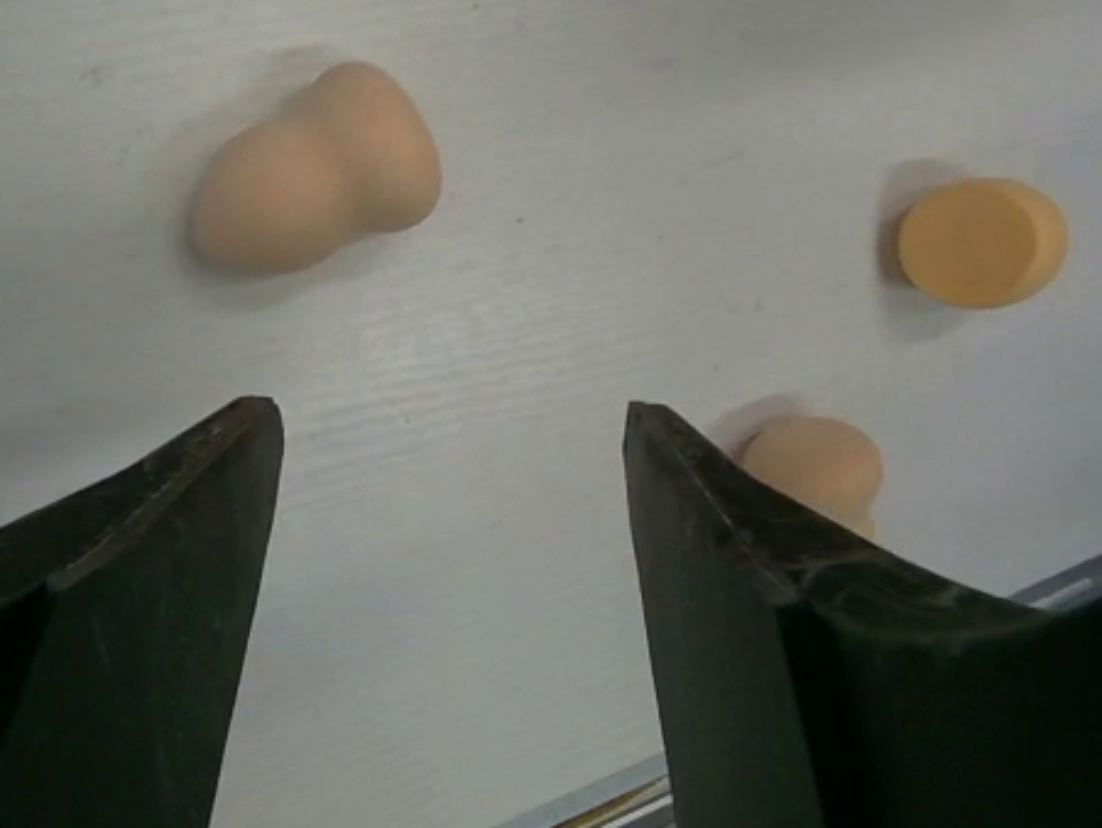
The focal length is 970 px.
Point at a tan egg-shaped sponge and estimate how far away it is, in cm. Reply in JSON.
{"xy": [983, 243], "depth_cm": 28.4}
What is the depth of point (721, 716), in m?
0.086
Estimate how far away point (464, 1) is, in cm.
24.1
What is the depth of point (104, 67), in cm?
21.2
